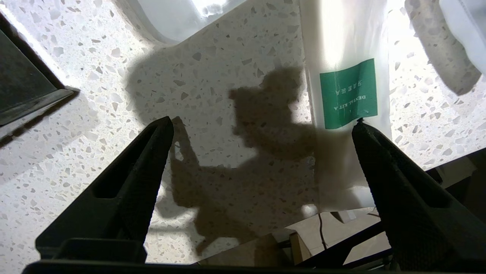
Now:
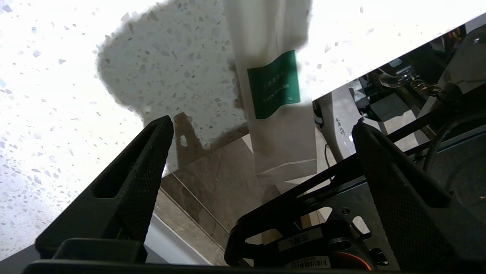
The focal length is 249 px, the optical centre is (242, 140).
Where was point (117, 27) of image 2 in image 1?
hidden
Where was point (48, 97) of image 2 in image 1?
hidden
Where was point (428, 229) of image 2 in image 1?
on the gripper
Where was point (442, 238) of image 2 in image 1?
on the gripper
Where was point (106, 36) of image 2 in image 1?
hidden
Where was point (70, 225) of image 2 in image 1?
on the gripper
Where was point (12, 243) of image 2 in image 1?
out of view
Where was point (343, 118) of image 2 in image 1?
hidden
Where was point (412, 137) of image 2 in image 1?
[382, 235]
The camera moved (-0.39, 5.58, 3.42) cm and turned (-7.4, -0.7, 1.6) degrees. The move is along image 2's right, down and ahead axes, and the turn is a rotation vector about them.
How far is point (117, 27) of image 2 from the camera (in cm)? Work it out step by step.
In image 1: hidden, so can't triangulate
Estimated depth ≈ 12.0 cm
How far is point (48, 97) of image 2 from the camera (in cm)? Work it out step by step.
In image 1: hidden, so can't triangulate
Estimated depth ≈ 14.1 cm
